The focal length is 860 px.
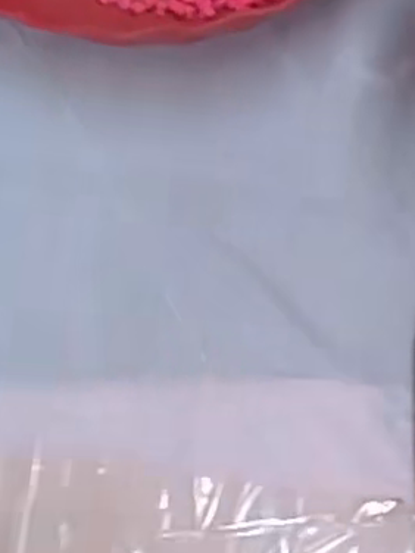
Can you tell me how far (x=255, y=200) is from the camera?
0.39 m

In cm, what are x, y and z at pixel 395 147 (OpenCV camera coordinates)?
(8.7, -5.9, 38.7)

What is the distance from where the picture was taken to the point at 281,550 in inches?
14.05

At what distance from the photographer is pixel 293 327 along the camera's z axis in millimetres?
378

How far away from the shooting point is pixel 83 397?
0.38 meters

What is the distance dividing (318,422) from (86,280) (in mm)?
120

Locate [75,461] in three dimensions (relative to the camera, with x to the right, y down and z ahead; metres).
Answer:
(-0.052, 0.074, 0.375)

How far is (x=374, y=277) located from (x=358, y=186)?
4.2cm

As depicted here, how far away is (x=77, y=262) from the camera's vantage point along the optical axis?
39.8 centimetres

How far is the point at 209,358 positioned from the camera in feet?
1.25

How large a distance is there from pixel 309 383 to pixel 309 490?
0.04m

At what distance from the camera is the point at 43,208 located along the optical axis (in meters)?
0.40

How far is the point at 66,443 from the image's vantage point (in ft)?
1.23

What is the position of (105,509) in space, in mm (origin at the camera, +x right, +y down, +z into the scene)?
(-40, 92, 368)

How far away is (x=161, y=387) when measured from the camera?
1.236 feet

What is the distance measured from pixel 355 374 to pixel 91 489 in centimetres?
11.7
